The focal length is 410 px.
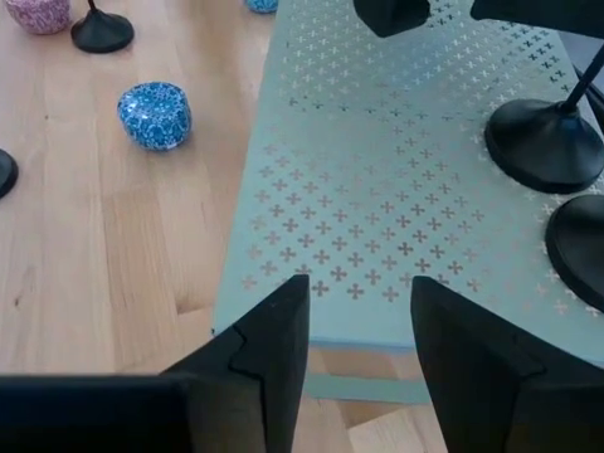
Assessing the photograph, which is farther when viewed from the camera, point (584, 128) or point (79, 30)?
point (79, 30)

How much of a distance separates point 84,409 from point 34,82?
1.690 ft

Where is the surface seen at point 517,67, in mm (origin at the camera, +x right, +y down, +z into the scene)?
(149, -110, 272)

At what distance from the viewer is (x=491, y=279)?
0.598 ft

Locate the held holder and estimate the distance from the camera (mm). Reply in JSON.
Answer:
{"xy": [545, 144], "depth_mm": 212}

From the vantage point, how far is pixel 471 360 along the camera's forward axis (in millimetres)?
70

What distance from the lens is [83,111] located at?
42.4 cm

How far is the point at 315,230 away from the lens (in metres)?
0.194

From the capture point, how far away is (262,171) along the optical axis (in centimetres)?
21.3

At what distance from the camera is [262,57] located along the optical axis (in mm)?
481

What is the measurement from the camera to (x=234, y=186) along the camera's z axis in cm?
37.9

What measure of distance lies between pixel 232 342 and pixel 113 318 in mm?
276

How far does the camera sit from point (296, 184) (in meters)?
0.209

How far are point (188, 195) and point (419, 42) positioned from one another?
0.751ft

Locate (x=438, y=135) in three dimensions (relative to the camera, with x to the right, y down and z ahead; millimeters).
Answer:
(79, -53, 231)

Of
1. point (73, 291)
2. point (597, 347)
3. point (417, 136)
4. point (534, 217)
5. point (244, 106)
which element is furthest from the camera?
point (244, 106)

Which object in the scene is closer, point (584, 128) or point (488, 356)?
point (488, 356)

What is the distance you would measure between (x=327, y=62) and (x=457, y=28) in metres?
0.110
